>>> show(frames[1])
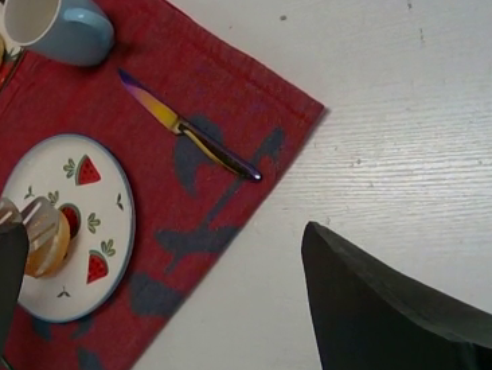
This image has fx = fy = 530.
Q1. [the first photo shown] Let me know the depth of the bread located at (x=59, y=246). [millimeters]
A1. 544 millimeters

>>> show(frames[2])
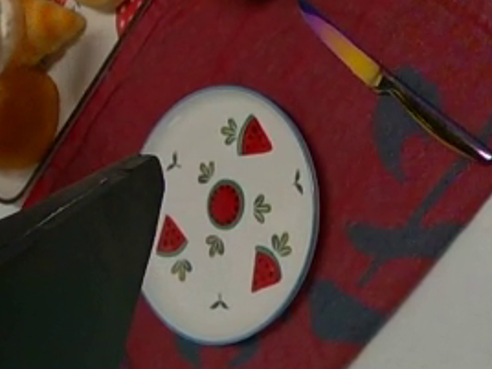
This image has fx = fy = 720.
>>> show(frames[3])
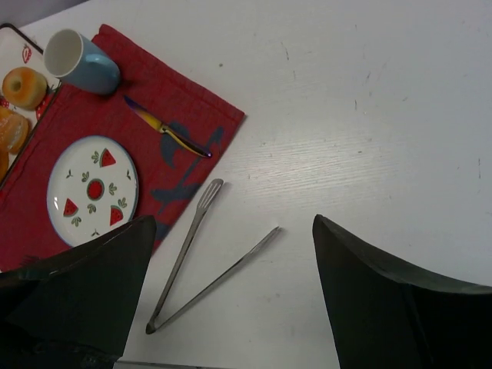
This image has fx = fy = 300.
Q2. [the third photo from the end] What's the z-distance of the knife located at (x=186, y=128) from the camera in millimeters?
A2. 522 millimeters

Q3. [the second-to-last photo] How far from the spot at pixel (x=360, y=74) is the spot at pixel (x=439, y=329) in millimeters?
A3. 191 millimeters

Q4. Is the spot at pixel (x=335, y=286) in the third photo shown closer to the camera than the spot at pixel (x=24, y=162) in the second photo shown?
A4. Yes

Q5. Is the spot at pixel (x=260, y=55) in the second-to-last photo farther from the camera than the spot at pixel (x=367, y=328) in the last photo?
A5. Yes

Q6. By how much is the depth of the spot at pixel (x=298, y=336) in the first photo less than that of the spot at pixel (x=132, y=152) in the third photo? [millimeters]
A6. 71 millimeters

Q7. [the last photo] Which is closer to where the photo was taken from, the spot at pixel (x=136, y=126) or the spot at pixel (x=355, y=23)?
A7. The spot at pixel (x=355, y=23)

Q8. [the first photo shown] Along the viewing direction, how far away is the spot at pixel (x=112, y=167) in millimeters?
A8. 551 millimeters

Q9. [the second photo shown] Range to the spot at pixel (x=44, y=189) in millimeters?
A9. 773 millimeters

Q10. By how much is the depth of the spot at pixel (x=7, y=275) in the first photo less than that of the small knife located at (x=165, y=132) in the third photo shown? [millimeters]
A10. 384 millimeters

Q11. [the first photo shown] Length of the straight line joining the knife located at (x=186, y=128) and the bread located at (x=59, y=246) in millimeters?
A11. 186 millimeters

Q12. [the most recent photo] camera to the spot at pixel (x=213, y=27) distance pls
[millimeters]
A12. 514 millimeters

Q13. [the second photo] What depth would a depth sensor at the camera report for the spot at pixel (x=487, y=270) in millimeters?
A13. 467 millimeters

